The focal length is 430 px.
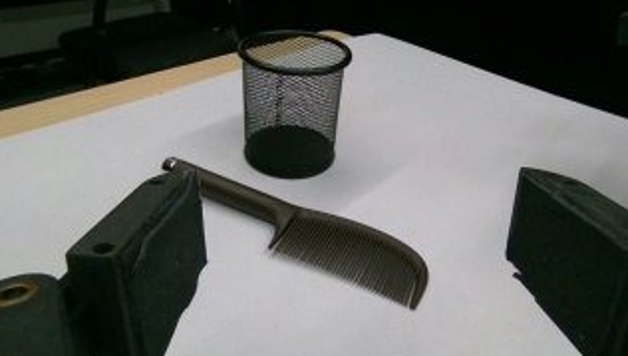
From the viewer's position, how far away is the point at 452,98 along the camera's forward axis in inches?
20.99

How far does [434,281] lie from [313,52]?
0.22 metres

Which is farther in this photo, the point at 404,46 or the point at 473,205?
the point at 404,46

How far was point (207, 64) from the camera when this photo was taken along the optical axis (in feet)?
2.00

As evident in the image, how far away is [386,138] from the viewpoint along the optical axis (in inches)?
17.31

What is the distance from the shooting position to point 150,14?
1362 millimetres

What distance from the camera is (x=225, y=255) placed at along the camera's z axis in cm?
29.4

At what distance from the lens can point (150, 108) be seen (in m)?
0.45

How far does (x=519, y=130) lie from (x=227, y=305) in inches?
15.00

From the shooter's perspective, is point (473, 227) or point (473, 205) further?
point (473, 205)

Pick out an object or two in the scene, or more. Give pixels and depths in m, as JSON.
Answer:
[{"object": "comb", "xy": [346, 245], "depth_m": 0.300}, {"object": "cup", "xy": [293, 106], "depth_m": 0.334}]

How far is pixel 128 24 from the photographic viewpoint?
1281 millimetres

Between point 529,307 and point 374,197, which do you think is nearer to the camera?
point 529,307

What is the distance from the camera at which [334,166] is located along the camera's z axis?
1.288 ft

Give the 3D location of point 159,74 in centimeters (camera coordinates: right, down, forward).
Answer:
(-19.9, -13.4, 57.3)

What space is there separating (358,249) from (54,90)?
5.923 feet

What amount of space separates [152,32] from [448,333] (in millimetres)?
1226

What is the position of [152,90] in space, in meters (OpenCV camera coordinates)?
(-0.194, -0.105, 0.530)
